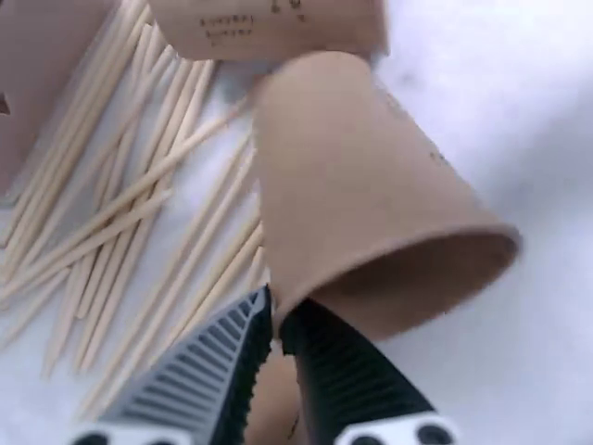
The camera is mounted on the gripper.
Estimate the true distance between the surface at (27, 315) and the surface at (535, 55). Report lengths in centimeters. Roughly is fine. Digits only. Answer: 27
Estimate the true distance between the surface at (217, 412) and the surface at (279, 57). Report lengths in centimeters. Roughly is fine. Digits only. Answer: 15
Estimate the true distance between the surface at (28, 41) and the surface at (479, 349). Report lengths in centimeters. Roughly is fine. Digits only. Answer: 25
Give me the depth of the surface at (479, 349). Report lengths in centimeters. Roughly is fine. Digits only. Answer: 18
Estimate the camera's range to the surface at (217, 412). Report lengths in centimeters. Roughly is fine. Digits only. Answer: 9
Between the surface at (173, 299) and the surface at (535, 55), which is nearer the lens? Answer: surface at (535, 55)
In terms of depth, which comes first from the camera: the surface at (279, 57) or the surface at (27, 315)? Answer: surface at (279, 57)
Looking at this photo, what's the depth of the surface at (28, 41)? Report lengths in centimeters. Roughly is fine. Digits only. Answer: 20
